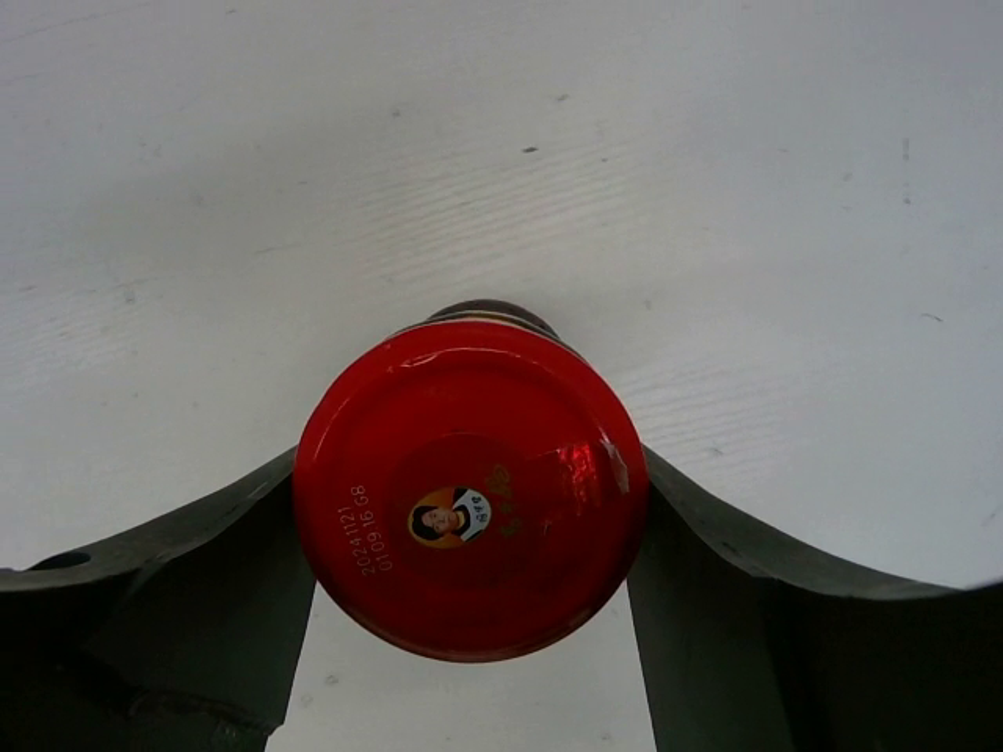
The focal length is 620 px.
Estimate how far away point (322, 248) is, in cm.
23.5
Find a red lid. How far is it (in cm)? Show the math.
Location: (472, 477)
Endpoints: (348, 369), (592, 613)
Size in the image = √((592 - 348)² + (613 - 369)²) = 345 px
Actual size ≈ 6.2 cm
Depth = focal length · actual size / size in the image = 620 · 6.2 / 345 = 11.1 cm
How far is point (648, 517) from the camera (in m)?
0.115
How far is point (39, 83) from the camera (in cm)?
22.4
